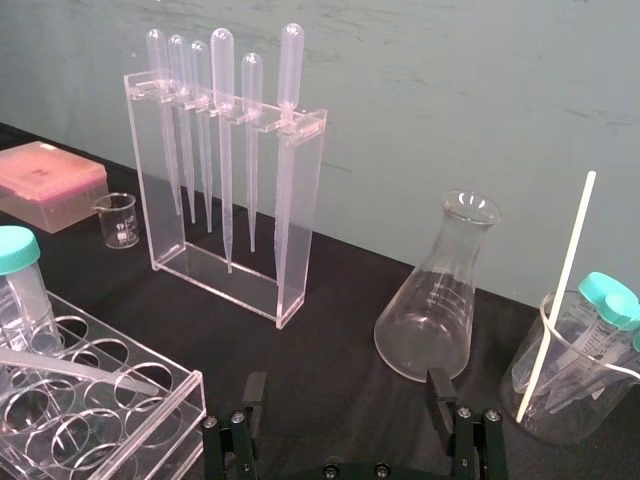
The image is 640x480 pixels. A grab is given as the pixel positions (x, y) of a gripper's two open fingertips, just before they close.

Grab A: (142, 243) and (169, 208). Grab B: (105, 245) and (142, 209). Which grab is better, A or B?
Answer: B

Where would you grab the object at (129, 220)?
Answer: [[87, 230], [149, 221]]

